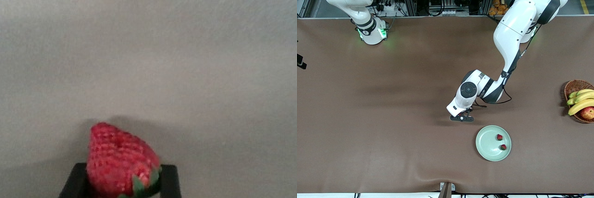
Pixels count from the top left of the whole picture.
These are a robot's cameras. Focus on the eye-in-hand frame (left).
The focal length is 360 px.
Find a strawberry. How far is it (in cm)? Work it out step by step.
Location: (121, 166)
Edge pixels: (86, 167), (159, 174)
Span in the image = √((159 - 86)² + (174 - 167)²) = 73 px
Real span ≈ 3.0 cm
Distance = focal length × real span / span in the image = 360 × 3.0 / 73 = 14.8 cm
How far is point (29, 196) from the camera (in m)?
0.166
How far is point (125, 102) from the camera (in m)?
0.162
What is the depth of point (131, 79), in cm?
16.0
